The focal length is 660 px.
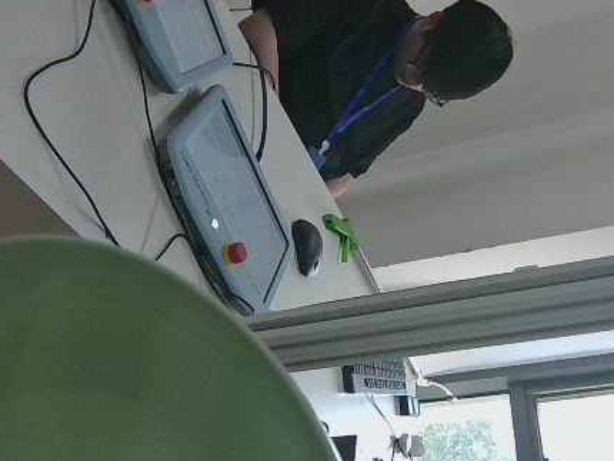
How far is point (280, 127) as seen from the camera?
1.257 meters

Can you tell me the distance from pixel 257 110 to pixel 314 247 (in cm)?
26.4

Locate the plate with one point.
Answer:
(83, 434)

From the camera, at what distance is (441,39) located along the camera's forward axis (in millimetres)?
1425

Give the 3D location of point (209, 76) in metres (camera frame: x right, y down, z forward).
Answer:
(-0.137, -0.217, 0.951)

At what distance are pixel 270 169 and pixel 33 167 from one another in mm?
565

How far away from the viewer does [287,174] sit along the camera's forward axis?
1.240m

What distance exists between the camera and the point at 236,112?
107.9 centimetres

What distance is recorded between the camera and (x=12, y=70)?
2.097ft

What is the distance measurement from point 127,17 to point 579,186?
2.011 m

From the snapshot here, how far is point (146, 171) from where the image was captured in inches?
31.93

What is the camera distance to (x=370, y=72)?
1546 mm

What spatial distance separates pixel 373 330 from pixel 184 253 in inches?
15.21

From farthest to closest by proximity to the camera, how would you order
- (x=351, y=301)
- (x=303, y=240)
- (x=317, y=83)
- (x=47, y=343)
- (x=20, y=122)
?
(x=317, y=83), (x=303, y=240), (x=20, y=122), (x=351, y=301), (x=47, y=343)

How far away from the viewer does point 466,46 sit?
4.613ft

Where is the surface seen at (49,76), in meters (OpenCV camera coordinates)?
(-0.259, -0.155, 0.684)

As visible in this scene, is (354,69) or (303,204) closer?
(303,204)
